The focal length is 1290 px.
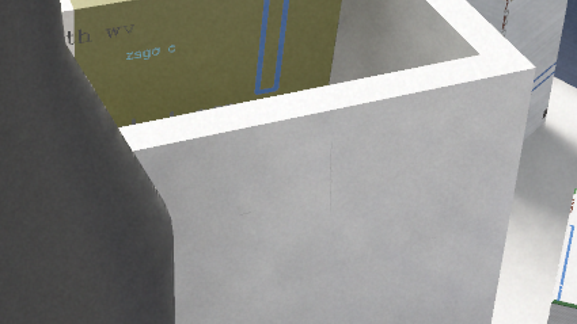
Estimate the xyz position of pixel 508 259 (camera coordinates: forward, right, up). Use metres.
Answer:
(0.586, 0.097, -0.043)

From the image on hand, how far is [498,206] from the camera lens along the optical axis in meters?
0.427

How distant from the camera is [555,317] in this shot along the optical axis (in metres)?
0.470

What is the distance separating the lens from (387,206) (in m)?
0.407

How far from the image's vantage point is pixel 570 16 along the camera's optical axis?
68.1cm

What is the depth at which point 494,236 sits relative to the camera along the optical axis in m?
0.435

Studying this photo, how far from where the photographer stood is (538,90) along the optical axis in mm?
646

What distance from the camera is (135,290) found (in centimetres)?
28.4

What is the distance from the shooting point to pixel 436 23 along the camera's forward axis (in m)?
0.425

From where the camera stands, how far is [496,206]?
427 millimetres
